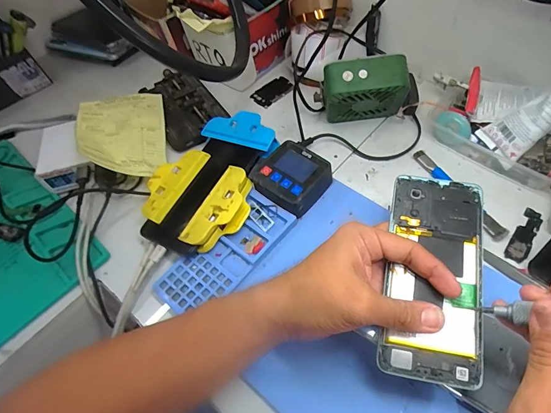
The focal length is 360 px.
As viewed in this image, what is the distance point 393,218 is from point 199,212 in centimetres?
20.1

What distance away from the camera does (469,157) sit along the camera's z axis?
1.365 ft

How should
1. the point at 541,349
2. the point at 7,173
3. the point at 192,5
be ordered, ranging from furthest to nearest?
1. the point at 7,173
2. the point at 192,5
3. the point at 541,349

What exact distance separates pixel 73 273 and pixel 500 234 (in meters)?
0.46

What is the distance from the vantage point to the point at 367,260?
0.856ft

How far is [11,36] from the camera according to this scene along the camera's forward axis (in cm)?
56.4

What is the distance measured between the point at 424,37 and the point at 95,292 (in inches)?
20.33

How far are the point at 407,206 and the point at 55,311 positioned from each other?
14.72 inches

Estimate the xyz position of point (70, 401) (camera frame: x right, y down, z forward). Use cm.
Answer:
(-15.0, 14.4, 27.9)

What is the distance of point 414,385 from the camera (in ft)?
0.94

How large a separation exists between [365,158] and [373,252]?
0.677 ft

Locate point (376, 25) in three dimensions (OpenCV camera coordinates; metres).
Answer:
(0.144, -0.256, 0.493)

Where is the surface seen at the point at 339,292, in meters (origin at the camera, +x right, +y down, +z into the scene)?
(0.044, 0.058, 0.239)

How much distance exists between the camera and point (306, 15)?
48.5 cm

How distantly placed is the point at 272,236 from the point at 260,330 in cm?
12.9

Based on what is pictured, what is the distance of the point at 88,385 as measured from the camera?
0.931 feet

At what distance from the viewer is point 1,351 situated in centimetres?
38.1

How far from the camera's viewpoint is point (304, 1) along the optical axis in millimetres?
488

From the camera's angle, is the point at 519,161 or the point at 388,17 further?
the point at 388,17

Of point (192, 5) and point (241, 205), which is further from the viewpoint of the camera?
point (192, 5)

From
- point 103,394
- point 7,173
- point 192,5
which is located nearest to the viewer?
point 103,394

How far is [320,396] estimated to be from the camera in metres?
0.29
